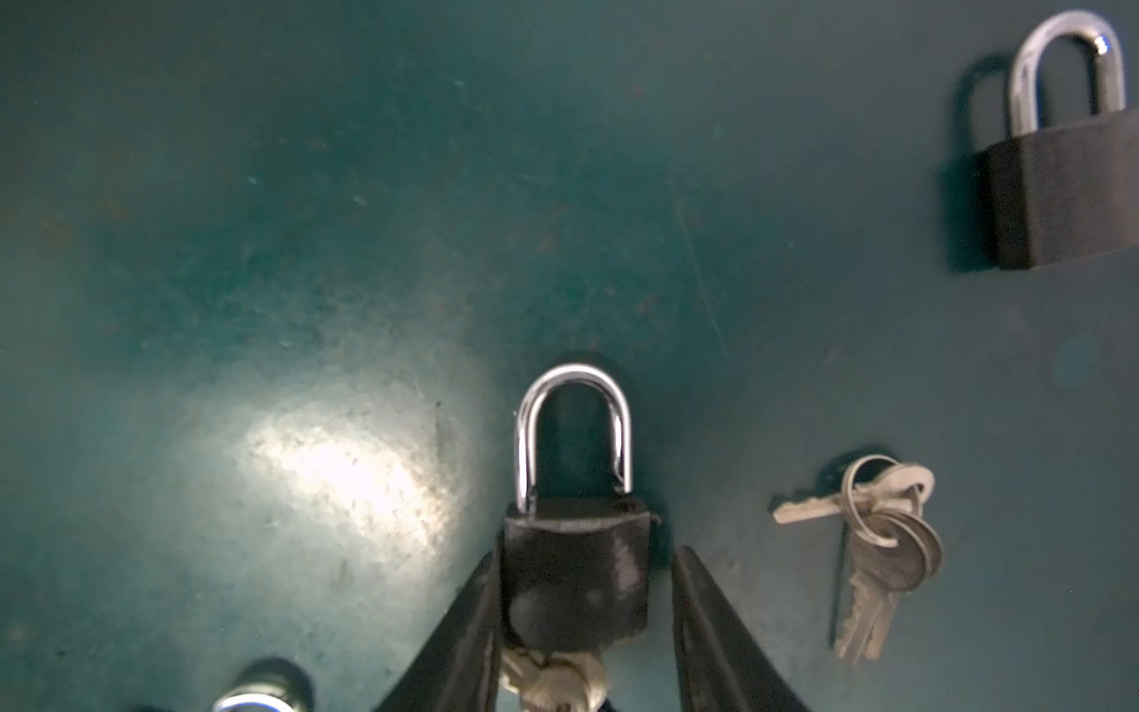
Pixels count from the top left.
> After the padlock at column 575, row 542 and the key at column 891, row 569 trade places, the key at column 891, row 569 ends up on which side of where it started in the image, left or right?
Left.
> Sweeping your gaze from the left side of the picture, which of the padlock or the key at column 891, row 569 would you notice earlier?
The padlock.
